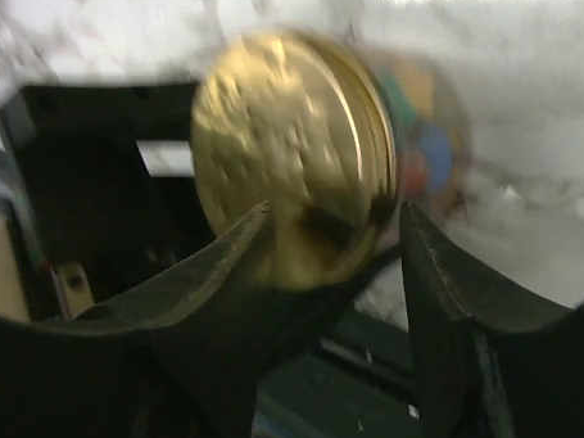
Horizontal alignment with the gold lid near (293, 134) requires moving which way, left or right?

left

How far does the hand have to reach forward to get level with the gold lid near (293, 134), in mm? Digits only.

21

